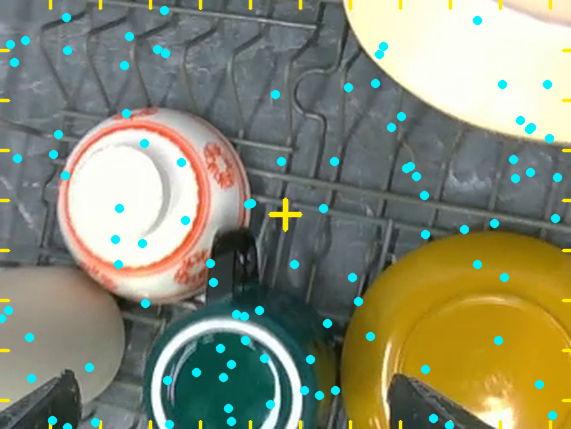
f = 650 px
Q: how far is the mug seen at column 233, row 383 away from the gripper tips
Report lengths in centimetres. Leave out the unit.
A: 14.2
